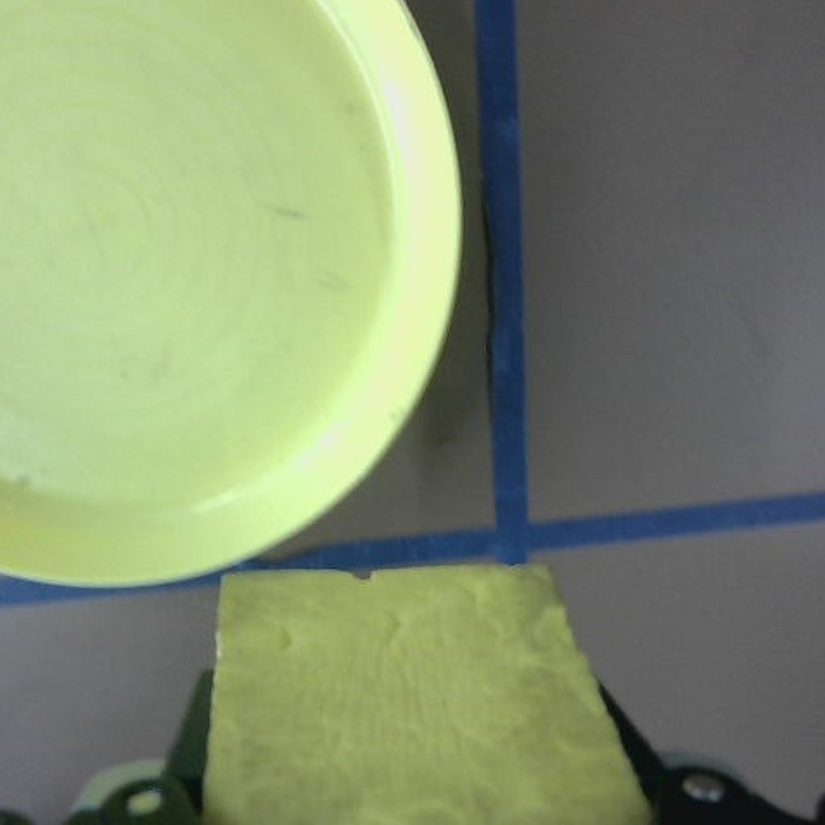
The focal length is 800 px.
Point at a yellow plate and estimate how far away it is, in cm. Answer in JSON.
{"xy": [118, 249], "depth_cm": 20.9}
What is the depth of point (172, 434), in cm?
22.5
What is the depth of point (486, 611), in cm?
14.5
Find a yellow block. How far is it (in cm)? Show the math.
Position in the image: (403, 696)
Edge pixels: (215, 695), (597, 695)
Apparent span = 597 - 215 = 382 px
True span ≈ 6.2 cm
Distance from the camera = focal length * true span / apparent span = 800 * 6.2 / 382 = 13.0 cm
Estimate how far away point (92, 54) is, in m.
0.19
